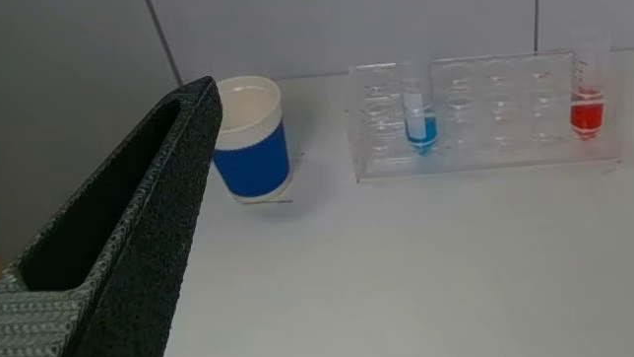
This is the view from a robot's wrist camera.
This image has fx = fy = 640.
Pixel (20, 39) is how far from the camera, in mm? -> The camera is 789 millimetres from pixel (20, 39).
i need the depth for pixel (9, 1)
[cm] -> I'd estimate 74.7 centimetres.
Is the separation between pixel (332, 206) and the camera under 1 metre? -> Yes.
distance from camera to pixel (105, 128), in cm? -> It's roughly 87.5 centimetres from the lens.
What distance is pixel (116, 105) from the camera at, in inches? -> I'd estimate 32.8 inches.
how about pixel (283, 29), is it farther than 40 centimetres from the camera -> Yes.
